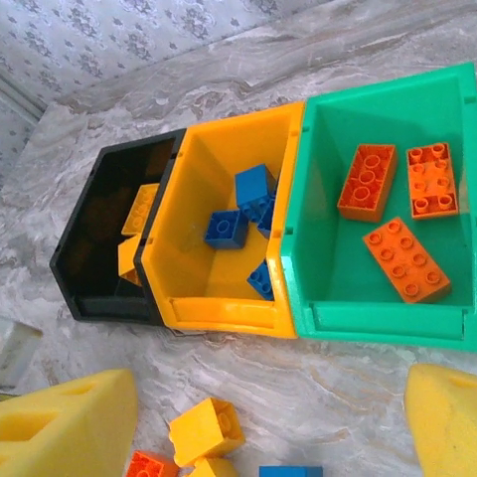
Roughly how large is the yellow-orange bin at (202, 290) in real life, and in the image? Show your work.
Actual span ≈ 18.2 cm
Edge pixels: (218, 330), (224, 119)
Span in the image = √((224 - 218)² + (330 - 119)²) = 211 px
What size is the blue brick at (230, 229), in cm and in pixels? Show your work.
Actual span ≈ 3.7 cm
Edge pixels: (208, 229), (246, 229)
Span in the image = 246 - 208 = 38 px
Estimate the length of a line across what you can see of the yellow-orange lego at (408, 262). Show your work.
Actual span ≈ 3.2 cm
Edge pixels: (387, 277), (426, 251)
Span in the image = √((426 - 387)² + (277 - 251)²) = 47 px
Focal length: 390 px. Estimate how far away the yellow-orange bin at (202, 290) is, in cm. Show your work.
Distance from the camera = focal length × actual span / span in the image = 390 × 18.2 / 211 = 33.6 cm
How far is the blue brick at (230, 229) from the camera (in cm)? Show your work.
Distance from the camera = focal length × actual span / span in the image = 390 × 3.7 / 38 = 38.0 cm
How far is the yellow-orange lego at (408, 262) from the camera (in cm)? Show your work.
Distance from the camera = focal length × actual span / span in the image = 390 × 3.2 / 47 = 26.6 cm
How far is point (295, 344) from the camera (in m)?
0.303
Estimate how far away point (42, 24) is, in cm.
62.0
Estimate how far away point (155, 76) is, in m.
0.621
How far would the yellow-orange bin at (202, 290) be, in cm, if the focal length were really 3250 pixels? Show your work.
Distance from the camera = focal length × actual span / span in the image = 3250 × 18.2 / 211 = 280.3 cm
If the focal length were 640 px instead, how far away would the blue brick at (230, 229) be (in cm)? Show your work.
Distance from the camera = focal length × actual span / span in the image = 640 × 3.7 / 38 = 62.3 cm
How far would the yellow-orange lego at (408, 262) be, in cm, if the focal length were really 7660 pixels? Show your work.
Distance from the camera = focal length × actual span / span in the image = 7660 × 3.2 / 47 = 521.5 cm
